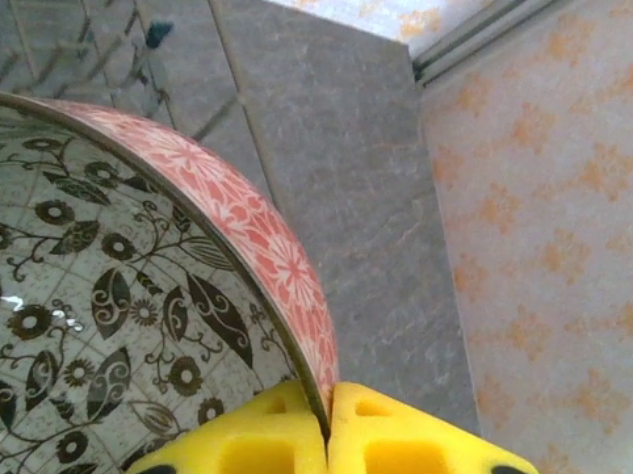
measured depth of the leaf-patterned bowl at (65, 285) (centimeters): 14.0
measured depth of point (522, 185) (centimeters): 55.3
measured depth of point (250, 332) (centimeters): 12.7
measured depth of point (381, 208) (centimeters): 51.7
measured depth of point (330, 454) (centimeters): 6.8
measured depth of point (512, 147) (centimeters): 56.3
